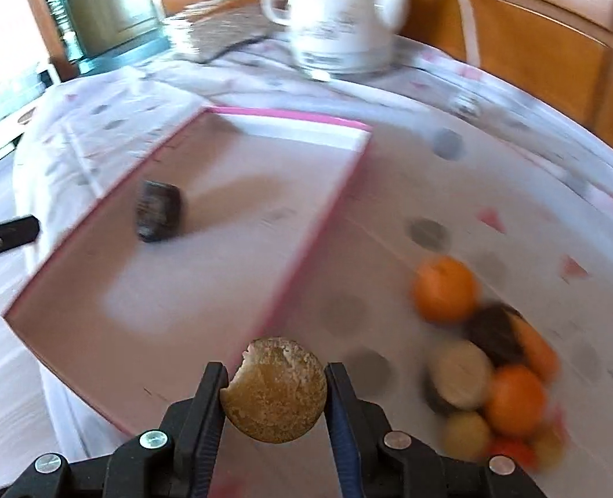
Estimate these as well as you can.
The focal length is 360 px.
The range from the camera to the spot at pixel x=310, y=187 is 29 cm.
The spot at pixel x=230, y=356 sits 20 cm from the camera.
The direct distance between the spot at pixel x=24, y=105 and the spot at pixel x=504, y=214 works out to 243 cm.
